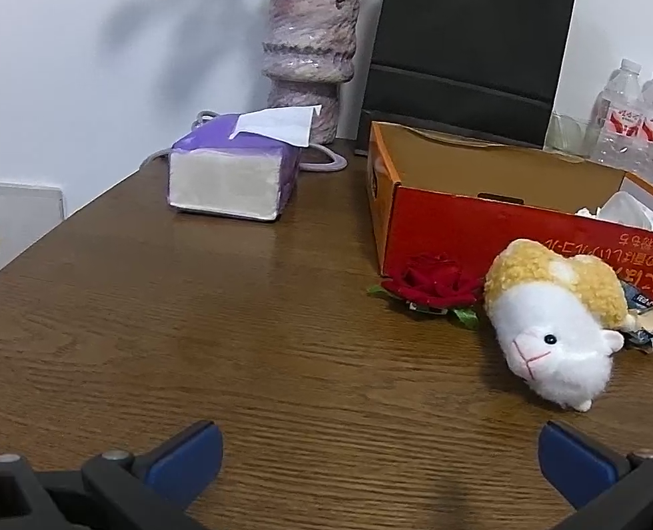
<question>distance from camera to the black paper bag located at (470,35), in cm?</question>
<answer>59.1</answer>
<question>How far off is the red cardboard box located at (451,227) from whoever took this picture, in cm?</question>
<answer>33.8</answer>
<question>Compute the depth of the purple tissue box located at (232,175) in camera coordinates. (in cm)</question>
<answer>41.1</answer>
<question>As seen in the photo, which lies farther from the camera: the white-and-yellow plush animal located at (550,328) or the point at (359,477)?</question>
<answer>white-and-yellow plush animal located at (550,328)</answer>
<question>Quick one: depth of the point at (2,9), in cm?</question>
<answer>74.4</answer>
<question>How far away from the viewer does the point at (493,50) sit, in cm?</question>
<answer>59.2</answer>
